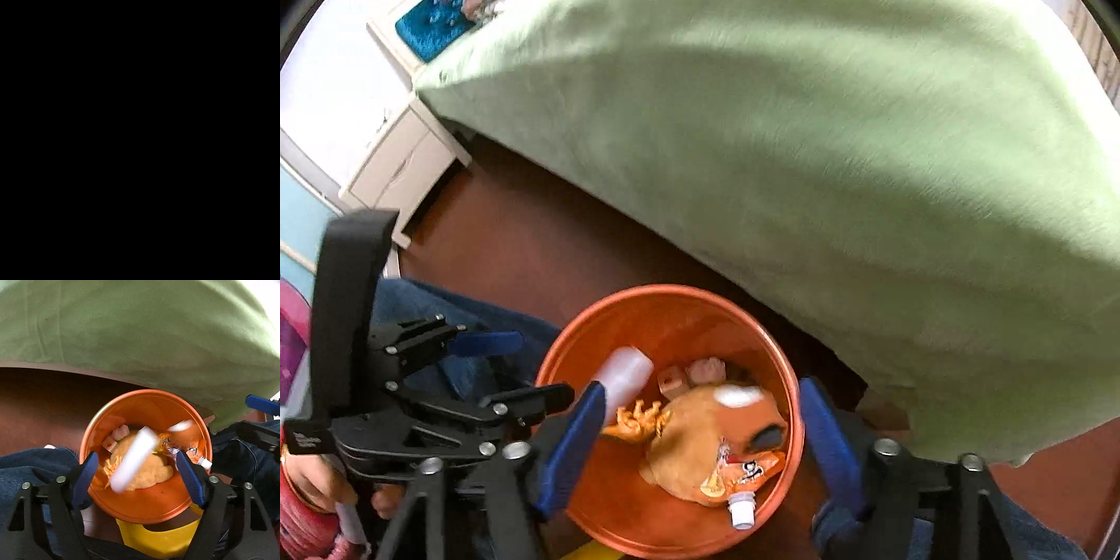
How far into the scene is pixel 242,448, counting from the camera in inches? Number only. 8.8
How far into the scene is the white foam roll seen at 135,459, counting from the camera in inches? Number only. 10.2
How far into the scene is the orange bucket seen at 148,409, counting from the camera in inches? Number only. 11.6
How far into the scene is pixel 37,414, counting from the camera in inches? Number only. 16.0
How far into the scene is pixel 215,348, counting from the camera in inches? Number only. 5.5
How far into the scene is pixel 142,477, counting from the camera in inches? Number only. 12.6
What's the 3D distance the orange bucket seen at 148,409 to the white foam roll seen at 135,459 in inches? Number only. 4.4
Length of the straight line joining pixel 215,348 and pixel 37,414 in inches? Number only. 22.7
